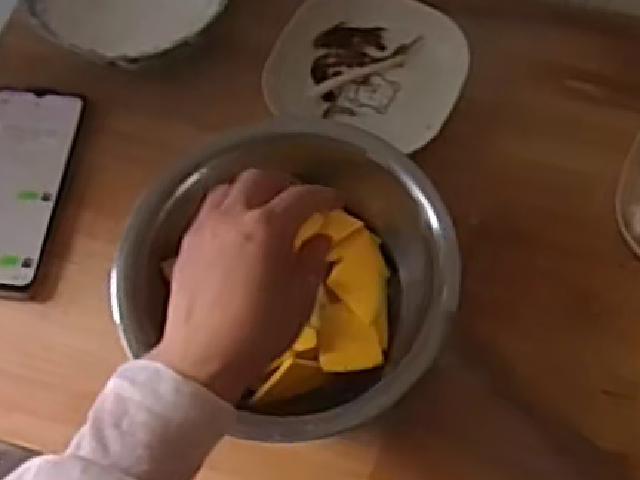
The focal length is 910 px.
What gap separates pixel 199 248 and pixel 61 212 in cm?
23.4

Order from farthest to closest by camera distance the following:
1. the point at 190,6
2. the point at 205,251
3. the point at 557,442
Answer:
the point at 190,6 → the point at 557,442 → the point at 205,251

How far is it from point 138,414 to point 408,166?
0.837 feet

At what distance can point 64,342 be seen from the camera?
662 mm

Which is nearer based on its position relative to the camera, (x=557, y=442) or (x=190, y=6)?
(x=557, y=442)

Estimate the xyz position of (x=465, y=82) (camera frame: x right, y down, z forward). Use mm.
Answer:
(111, -120, 679)

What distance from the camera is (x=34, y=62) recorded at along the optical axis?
73.2 cm

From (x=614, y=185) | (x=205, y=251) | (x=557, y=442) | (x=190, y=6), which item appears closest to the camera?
(x=205, y=251)

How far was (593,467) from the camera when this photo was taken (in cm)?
54.8

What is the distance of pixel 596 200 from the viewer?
0.63 m

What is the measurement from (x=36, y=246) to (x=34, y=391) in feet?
0.33

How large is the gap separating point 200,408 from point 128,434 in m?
0.03

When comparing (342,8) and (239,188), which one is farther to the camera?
(342,8)

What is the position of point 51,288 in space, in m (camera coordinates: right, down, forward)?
(-0.188, 0.034, 0.663)

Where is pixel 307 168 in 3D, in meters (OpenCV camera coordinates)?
(-0.008, -0.052, 0.659)

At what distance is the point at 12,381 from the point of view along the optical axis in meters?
0.65

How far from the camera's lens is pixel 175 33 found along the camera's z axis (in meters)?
0.68

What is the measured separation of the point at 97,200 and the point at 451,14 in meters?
0.31

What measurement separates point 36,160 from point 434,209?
12.08 inches

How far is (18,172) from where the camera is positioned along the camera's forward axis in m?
0.69

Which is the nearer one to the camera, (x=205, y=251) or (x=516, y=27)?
(x=205, y=251)

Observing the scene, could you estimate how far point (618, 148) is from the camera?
0.64 meters

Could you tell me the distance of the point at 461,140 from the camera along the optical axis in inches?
25.96
